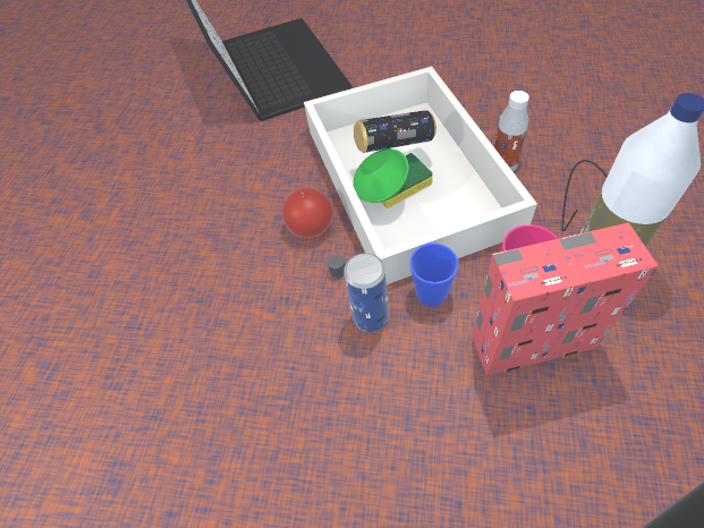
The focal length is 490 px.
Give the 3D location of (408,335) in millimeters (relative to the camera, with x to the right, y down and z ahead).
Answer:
(83, 103, 715)

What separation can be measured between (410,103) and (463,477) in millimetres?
691

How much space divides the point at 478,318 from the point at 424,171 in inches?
12.28

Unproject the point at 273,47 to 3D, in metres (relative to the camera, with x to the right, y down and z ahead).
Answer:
(-0.178, -0.497, 1.120)

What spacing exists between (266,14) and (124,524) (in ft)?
3.642

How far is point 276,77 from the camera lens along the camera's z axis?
105.5cm

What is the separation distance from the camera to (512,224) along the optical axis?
755 millimetres

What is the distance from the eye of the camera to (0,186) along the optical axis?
961 millimetres

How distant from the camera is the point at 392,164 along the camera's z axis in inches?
32.57

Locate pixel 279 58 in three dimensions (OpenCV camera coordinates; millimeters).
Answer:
(-161, -460, 1095)

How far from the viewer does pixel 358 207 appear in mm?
757

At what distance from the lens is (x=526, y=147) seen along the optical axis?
2.942ft

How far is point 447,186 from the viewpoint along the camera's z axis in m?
0.859

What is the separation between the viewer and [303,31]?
114.7 centimetres

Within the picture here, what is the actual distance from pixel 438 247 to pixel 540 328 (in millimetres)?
191

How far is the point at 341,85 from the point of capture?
1024 millimetres
